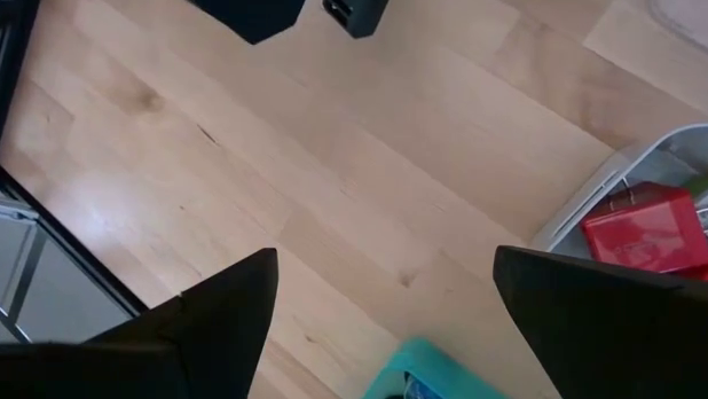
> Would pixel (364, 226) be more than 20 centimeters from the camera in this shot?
Yes
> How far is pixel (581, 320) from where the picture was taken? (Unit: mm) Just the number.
73
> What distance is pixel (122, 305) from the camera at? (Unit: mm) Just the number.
463
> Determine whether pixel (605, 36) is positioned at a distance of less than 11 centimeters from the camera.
No
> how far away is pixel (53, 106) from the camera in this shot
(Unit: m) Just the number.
0.463
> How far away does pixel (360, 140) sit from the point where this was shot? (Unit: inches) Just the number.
13.1
